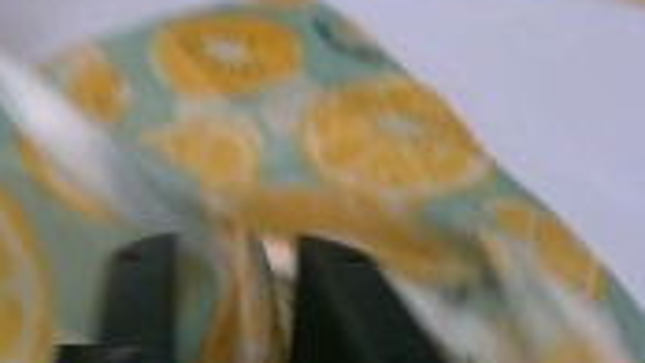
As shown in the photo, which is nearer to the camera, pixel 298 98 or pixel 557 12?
pixel 298 98

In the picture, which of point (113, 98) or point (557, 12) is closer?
point (113, 98)

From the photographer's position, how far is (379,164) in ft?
0.726

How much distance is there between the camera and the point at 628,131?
0.270 meters

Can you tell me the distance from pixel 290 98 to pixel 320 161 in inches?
1.17

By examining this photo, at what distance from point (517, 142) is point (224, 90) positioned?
0.091m

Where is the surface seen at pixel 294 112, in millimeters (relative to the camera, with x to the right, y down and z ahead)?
(-9, -19, 236)

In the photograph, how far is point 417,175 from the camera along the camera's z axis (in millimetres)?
220

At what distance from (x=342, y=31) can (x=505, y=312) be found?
11.4 centimetres

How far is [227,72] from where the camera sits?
0.249 metres

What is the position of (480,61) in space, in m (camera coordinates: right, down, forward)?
(0.050, -0.040, 0.290)

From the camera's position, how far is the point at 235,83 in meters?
0.245

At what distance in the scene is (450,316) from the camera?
19.5cm

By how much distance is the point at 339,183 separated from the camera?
0.214 metres

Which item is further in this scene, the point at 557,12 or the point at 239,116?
the point at 557,12

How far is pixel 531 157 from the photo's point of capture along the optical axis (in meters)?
0.260

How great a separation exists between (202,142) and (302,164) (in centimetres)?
3.0

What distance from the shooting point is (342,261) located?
100 millimetres

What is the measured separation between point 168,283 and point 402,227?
0.407 feet

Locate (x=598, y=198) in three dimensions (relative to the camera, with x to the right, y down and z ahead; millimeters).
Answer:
(76, 5, 249)

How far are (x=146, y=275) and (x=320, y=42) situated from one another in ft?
0.600
